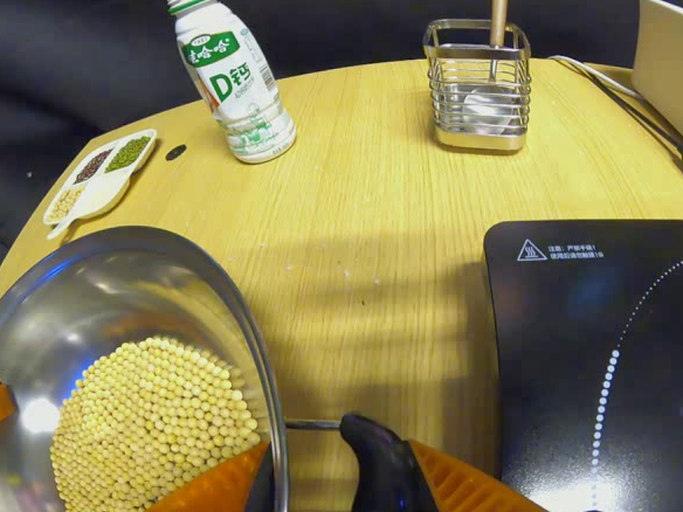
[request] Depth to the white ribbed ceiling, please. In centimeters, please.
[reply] No white ribbed ceiling in view, so I can't say.
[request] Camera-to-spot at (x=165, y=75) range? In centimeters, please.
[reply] 53.6 centimeters
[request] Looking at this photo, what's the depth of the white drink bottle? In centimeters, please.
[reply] 26.5 centimeters
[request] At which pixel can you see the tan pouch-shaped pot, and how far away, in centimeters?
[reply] I don't see any tan pouch-shaped pot in this image.
